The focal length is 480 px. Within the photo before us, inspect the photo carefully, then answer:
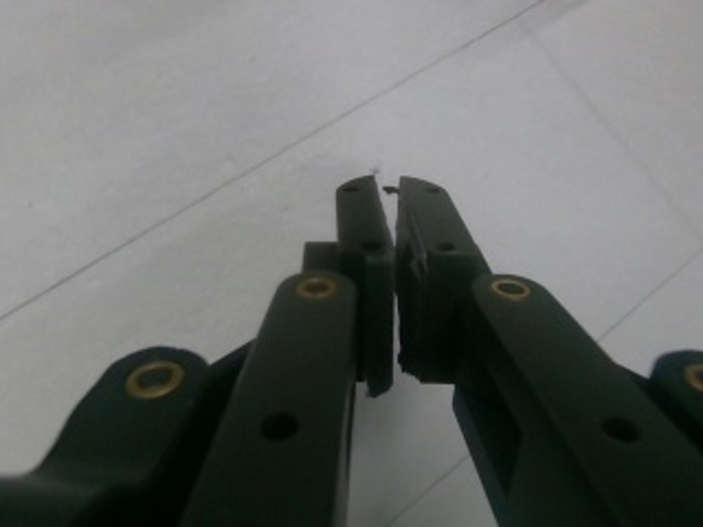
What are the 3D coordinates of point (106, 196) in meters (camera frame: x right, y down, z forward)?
(-0.063, -0.017, 0.122)

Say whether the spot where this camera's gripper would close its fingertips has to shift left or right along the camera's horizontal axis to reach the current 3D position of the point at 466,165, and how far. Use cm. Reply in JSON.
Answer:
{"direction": "right", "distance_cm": 2.8}

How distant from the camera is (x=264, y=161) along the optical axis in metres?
0.129

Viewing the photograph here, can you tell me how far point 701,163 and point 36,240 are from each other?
19.1cm

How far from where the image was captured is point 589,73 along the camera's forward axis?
0.150 metres

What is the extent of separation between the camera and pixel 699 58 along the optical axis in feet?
0.513

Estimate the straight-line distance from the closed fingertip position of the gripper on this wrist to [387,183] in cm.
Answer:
3.1

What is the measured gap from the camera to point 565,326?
71 mm

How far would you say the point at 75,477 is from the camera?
5.0 centimetres

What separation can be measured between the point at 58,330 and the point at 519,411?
0.343 feet

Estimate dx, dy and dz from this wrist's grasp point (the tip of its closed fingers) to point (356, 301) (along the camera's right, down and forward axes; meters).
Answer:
(-0.004, 0.011, -0.028)

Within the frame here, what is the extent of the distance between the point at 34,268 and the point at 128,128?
4.3 cm

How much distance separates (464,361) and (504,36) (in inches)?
4.47

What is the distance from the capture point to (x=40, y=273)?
11.5 cm

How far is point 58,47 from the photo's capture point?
130 mm

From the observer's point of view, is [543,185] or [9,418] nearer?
[9,418]

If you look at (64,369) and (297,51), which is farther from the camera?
(297,51)

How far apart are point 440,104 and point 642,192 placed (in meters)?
0.066

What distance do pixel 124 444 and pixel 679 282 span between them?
5.77 inches

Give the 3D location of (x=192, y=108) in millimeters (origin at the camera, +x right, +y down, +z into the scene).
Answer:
(-44, -42, 130)

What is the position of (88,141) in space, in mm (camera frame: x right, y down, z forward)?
(-69, -32, 124)

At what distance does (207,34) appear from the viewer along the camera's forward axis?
136 millimetres

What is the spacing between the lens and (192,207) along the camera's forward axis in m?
0.124

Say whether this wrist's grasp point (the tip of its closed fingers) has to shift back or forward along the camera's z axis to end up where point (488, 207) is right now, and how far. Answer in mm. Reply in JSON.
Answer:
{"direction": "forward", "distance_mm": 27}

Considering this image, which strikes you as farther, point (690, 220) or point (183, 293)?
point (690, 220)
